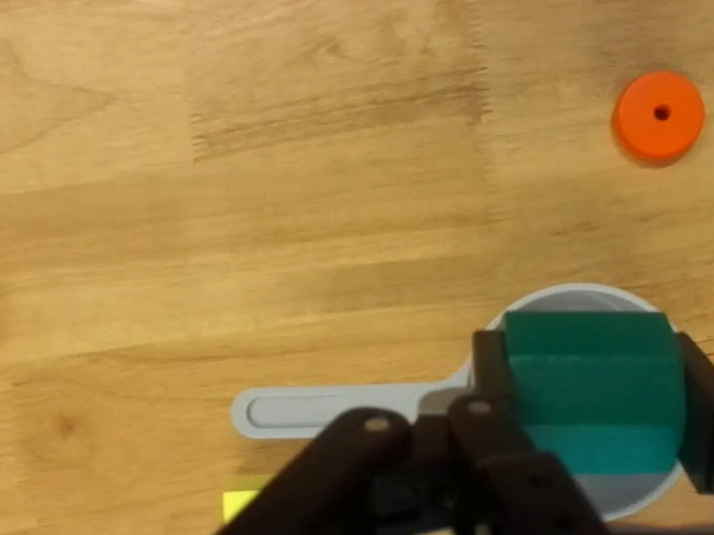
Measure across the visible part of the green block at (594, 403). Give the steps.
Physical span ~ 3.8 cm
Opposite edges: (594, 312), (594, 473)
Apparent span = 473 - 312 = 161 px
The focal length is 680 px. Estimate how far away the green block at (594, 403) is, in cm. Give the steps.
Depth = focal length * physical span / apparent span = 680 * 3.8 / 161 = 16.0 cm
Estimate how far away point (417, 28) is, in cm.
30.5
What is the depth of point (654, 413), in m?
0.149
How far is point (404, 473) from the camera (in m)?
0.115
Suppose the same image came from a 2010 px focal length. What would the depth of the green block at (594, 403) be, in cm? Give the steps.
Depth = focal length * physical span / apparent span = 2010 * 3.8 / 161 = 47.4 cm
